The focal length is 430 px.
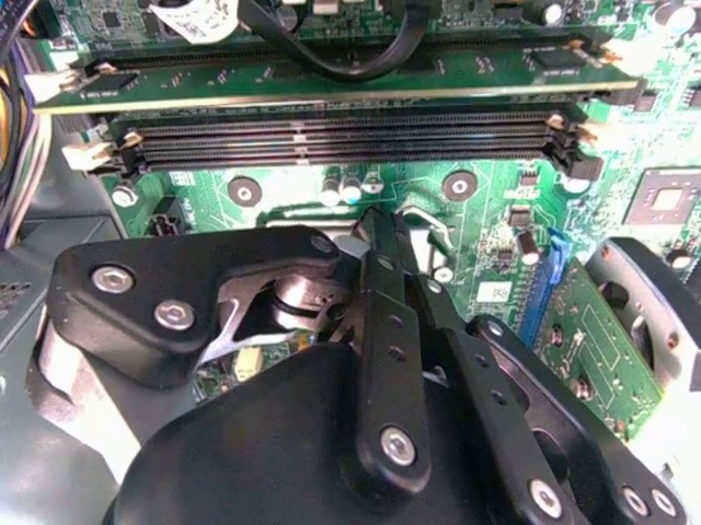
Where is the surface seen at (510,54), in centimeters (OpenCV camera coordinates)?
(4.1, -5.3, 10.9)

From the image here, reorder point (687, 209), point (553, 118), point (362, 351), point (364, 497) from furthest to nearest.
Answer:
point (687, 209)
point (553, 118)
point (362, 351)
point (364, 497)

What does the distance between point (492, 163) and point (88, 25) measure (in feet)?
0.42

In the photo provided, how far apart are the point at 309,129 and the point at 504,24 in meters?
0.06

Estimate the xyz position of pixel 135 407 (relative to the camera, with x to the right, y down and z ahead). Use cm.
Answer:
(-3.7, 2.5, 7.3)

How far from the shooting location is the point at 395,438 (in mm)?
65

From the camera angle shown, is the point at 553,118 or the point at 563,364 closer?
the point at 553,118

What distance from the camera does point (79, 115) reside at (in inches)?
4.55

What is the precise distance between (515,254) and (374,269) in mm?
79

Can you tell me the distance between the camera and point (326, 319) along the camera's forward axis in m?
0.12

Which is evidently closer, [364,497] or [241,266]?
[364,497]

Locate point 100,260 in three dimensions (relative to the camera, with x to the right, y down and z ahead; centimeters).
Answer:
(-4.5, 0.0, 7.8)

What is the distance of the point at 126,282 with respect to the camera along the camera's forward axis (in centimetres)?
7.6

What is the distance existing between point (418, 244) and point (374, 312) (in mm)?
74

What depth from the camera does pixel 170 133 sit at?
0.441 feet

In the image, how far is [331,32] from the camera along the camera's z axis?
0.12m

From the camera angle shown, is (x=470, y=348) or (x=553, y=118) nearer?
(x=470, y=348)

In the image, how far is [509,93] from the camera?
0.09 metres

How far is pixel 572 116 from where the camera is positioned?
0.404 feet

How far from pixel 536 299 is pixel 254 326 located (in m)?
0.12

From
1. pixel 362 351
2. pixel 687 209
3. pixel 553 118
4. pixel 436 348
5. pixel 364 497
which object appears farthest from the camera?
pixel 687 209

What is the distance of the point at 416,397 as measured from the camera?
0.248 ft

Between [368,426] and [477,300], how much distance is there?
132mm
